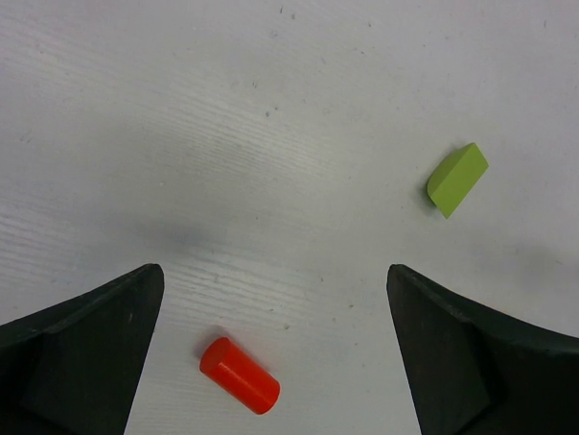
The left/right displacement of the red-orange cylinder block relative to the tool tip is 3 centimeters left.
